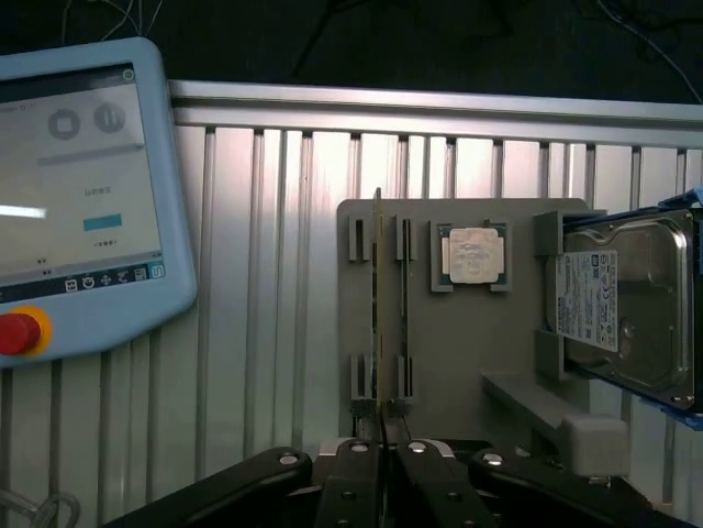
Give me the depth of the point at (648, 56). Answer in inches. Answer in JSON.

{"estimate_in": 47.7}

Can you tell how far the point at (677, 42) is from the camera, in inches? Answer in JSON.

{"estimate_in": 47.9}

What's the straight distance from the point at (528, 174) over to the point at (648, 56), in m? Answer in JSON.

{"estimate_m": 1.217}

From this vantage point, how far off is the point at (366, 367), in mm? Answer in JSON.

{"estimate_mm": 339}

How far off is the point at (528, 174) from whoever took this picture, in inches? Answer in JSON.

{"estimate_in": 14.2}

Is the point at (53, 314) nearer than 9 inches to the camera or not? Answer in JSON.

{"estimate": false}

